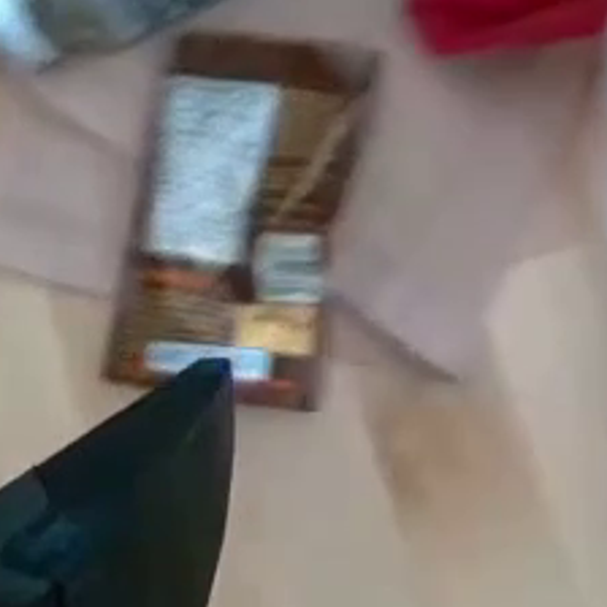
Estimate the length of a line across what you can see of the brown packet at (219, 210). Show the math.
Physical span ~ 6.8 cm
Opposite edges: (140, 196), (329, 230)
Span in the image = sqrt((329 - 140)**2 + (230 - 196)**2) = 192 px
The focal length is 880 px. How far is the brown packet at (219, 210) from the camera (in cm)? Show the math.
Distance = focal length * physical span / span in the image = 880 * 6.8 / 192 = 31.2 cm
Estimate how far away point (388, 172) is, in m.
0.295
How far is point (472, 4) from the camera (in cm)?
28.4
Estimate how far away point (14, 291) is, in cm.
31.2
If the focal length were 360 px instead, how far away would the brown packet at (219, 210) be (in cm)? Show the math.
Distance = focal length * physical span / span in the image = 360 * 6.8 / 192 = 12.8 cm
